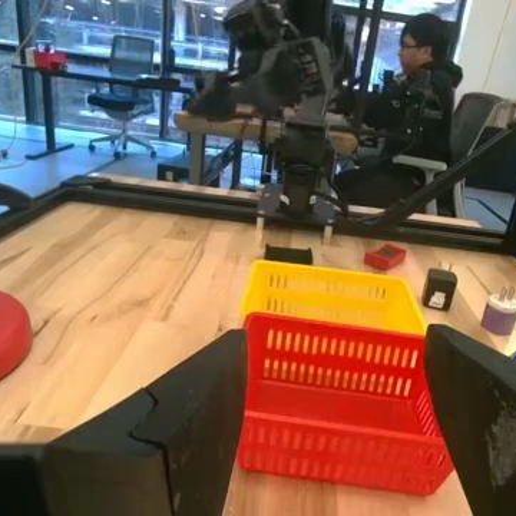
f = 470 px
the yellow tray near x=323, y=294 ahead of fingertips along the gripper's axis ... 33.0 centimetres
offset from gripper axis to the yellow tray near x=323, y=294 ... 1.2 centimetres right, then 13.4 centimetres down
